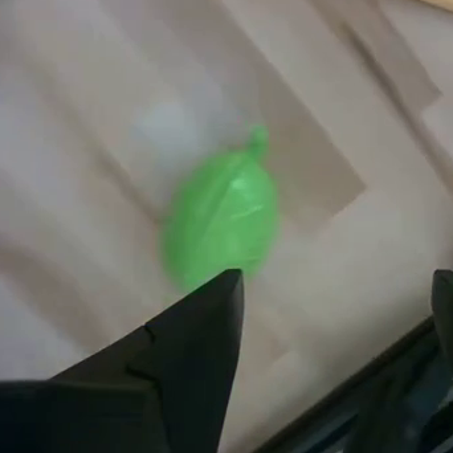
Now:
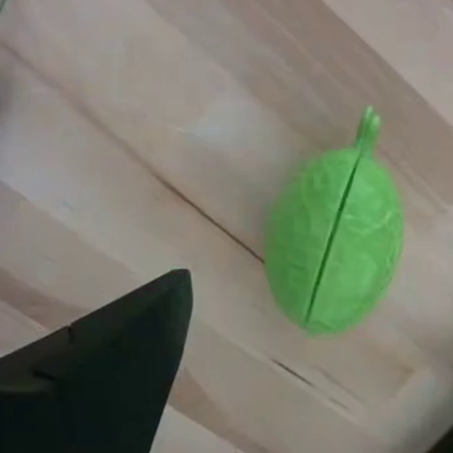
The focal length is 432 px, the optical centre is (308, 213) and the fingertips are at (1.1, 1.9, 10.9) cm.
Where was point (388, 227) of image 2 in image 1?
[255, 218]
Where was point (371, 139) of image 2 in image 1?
[258, 148]
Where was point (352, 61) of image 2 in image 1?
[267, 88]
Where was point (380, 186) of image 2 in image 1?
[257, 185]
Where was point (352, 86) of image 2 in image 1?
[264, 107]
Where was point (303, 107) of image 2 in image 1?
[223, 118]
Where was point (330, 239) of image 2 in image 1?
[206, 219]
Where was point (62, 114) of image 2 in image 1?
[31, 91]
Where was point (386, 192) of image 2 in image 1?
[260, 191]
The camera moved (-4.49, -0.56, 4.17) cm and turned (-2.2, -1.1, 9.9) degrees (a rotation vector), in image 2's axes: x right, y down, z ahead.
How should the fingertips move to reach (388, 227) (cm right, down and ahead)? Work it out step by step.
Match in image 1: (255, 218)
Lens distortion: small
Without the rotation = (255, 218) rotated by (2.2, 1.1, -9.9) degrees = (264, 210)
Disparity in x = 264 - 388 = -124 px
Pixels from centre = 264 - 308 = -44 px
Depth = (focal length * move right - pixels from centre * move ahead) / disparity = (432 * (-4.49) - (-44) * 4.17) / (-124) = (-1939.68 - (-183.48)) / (-124) = -1756.2 / (-124) = 14.2 cm
Right of the camera = (x - centre x) * depth / focal length = (388 - 308) * 14.2 / 432 = 2.6 cm
Down from the camera = (y - centre y) * depth / focal length = (227 - 213) * 14.2 / 432 = 0.5 cm
From the fingertips = (right, down, depth) - fingertips = (2.6, 0.5, 14.2) - (1.1, 1.9, 10.9) = (1.5, -1.4, 3.3) cm
Would closing now pinch that exact spot? no
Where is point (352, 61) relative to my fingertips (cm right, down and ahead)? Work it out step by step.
Match in image 1: (267, 88)
Lens distortion: small
Without the rotation = (267, 88) rotated by (2.2, 1.1, -9.9) degrees = (252, 79)
Disparity in x = 252 - 352 = -100 px
Pixels from centre = 252 - 308 = -56 px
Depth = (focal length * move right - pixels from centre * move ahead) / disparity = (432 * (-4.49) - (-56) * 4.17) / (-100) = (-1939.68 - (-233.52)) / (-100) = -1706.16 / (-100) = 17.1 cm
Right of the camera = (x - centre x) * depth / focal length = (352 - 308) * 17.1 / 432 = 1.7 cm
Down from the camera = (y - centre y) * depth / focal length = (61 - 213) * 17.1 / 432 = -6.0 cm
From the fingertips = (right, down, depth) - fingertips = (1.7, -6.0, 17.1) - (1.1, 1.9, 10.9) = (0.6, -7.9, 6.2) cm
Would closing now pinch that exact spot? no
